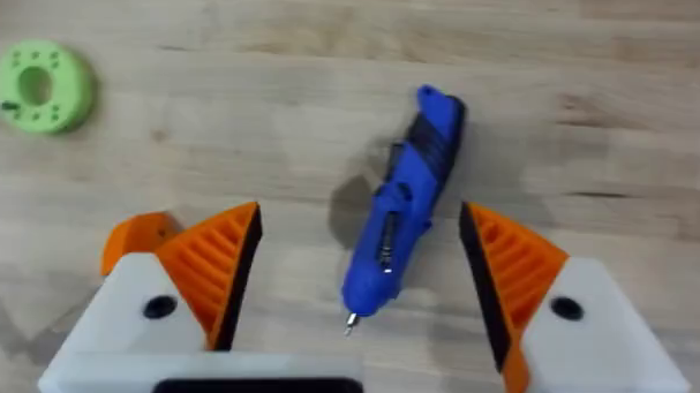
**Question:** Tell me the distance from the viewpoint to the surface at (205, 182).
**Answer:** Around 16.0 inches.

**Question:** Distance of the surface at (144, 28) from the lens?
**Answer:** Around 15.8 inches.

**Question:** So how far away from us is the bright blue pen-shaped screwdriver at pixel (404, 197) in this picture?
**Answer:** Around 13.7 inches.

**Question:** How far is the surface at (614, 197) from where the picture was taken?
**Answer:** Around 14.4 inches.

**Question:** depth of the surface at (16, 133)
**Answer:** Around 16.6 inches.

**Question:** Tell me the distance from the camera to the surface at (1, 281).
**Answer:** Around 17.2 inches.

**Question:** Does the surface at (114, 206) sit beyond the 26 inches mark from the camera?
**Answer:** No.

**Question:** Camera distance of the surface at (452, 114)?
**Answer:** Around 13.5 inches.

